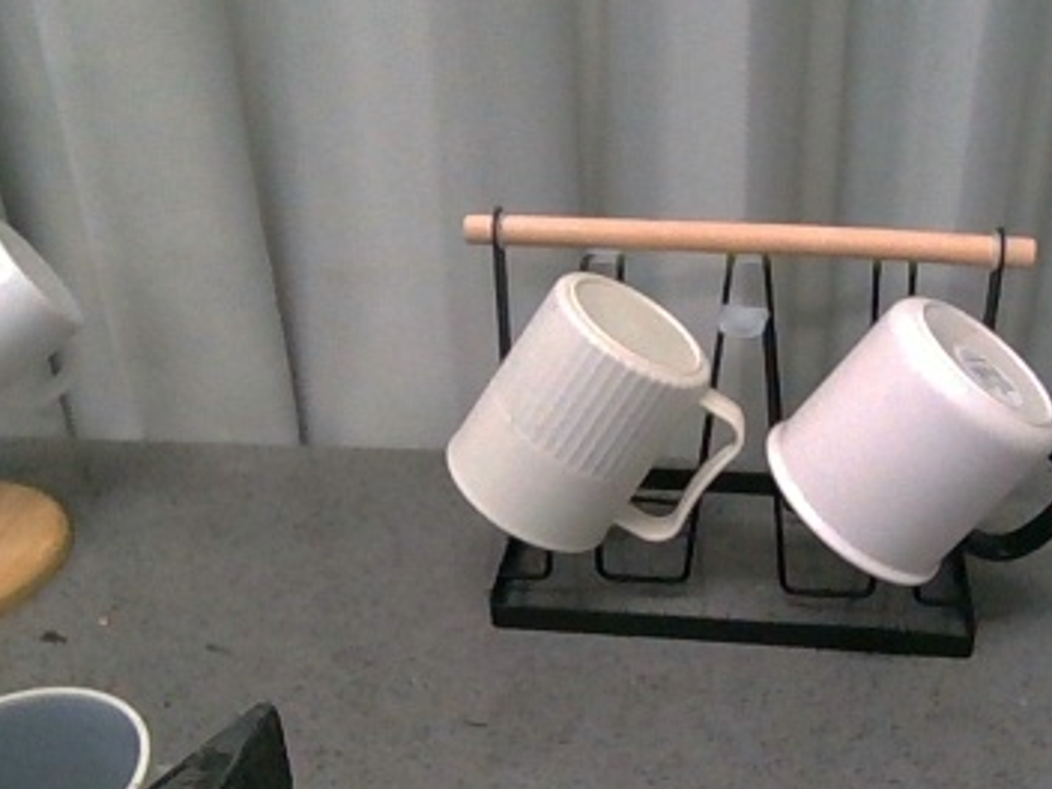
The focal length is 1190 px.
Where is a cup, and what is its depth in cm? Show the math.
Pixel: (557, 446)
Edge pixels: (527, 539), (677, 324)
Apparent size = √((677 − 527)² + (539 − 324)²) = 262 px
Actual size ≈ 11.2 cm
Depth = focal length × actual size ÷ apparent size = 1190 × 11.2 ÷ 262 = 50.9 cm
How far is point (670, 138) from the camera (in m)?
0.623
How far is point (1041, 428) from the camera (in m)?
0.464
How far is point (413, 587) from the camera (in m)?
0.588
